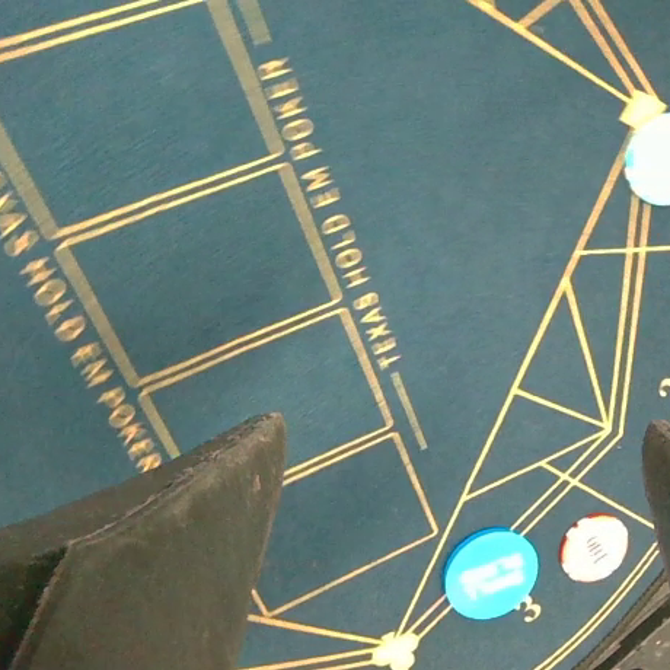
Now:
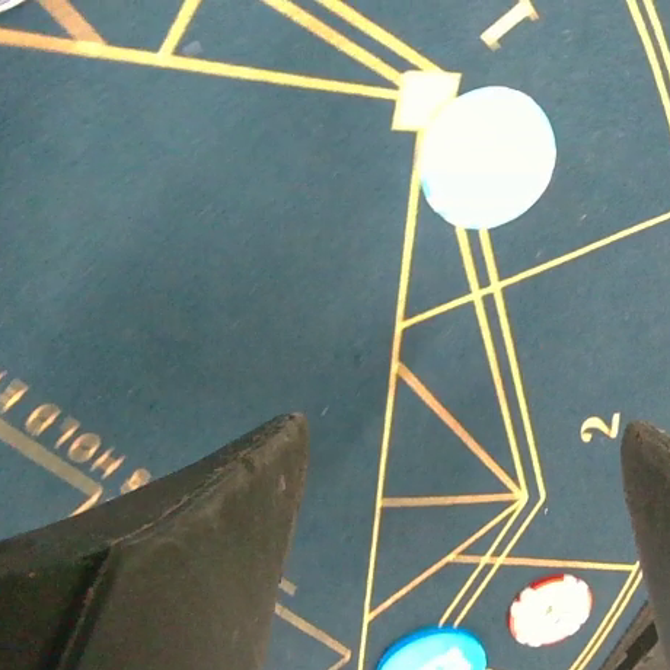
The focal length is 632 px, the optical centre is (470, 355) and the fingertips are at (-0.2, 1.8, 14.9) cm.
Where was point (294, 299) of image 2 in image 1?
[525, 206]
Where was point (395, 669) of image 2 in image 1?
[466, 559]
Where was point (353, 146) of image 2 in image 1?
[595, 121]
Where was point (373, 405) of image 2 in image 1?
[540, 306]
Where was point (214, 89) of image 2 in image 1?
[538, 56]
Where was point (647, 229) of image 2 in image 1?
out of view
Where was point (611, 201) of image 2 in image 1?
out of view
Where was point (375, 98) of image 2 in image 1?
[617, 97]
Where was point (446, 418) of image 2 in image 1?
[581, 337]
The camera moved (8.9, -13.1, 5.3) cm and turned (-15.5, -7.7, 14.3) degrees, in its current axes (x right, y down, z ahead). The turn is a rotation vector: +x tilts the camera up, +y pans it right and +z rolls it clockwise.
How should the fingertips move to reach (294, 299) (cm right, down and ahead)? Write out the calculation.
In image 1: (525, 206)
Lens distortion: small
With the camera's turn undone = (525, 206) rotated by (15.5, 7.7, -14.3) degrees = (556, -17)
Parallax in y = -17 - 299 = -316 px
Pixels from centre = -17 - 355 = -372 px
Depth = (focal length * move down - pixels from centre * move ahead) / parallax = (632 * (-13.1) - (-372) * 5.3) / (-316) = (-8279.2 - (-1971.6)) / (-316) = -6307.6 / (-316) = 20.0 cm
Right of the camera = (x - centre x) * depth / focal length = (294 - 470) * 20.0 / 632 = -5.6 cm
Down from the camera = (y - centre y) * depth / focal length = (299 - 355) * 20.0 / 632 = -1.8 cm
From the fingertips = (right, down, depth) - fingertips = (-5.6, -1.8, 20.0) - (-0.2, 1.8, 14.9) = (-5.4, -3.6, 5.1) cm
Would closing now pinch that exact spot? no
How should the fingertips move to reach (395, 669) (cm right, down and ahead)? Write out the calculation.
In image 1: (466, 559)
Lens distortion: small
With the camera's turn undone = (466, 559) rotated by (15.5, 7.7, -14.3) degrees = (577, 369)
Parallax in y = 369 - 669 = -300 px
Pixels from centre = 369 - 355 = 14 px
Depth = (focal length * move down - pixels from centre * move ahead) / parallax = (632 * (-13.1) - 14 * 5.3) / (-300) = (-8279.2 - 74.2) / (-300) = -8353.4 / (-300) = 27.8 cm
Right of the camera = (x - centre x) * depth / focal length = (395 - 470) * 27.8 / 632 = -3.3 cm
Down from the camera = (y - centre y) * depth / focal length = (669 - 355) * 27.8 / 632 = 13.8 cm
From the fingertips = (right, down, depth) - fingertips = (-3.3, 13.8, 27.8) - (-0.2, 1.8, 14.9) = (-3.1, 12.0, 12.9) cm
Would closing now pinch that exact spot? no
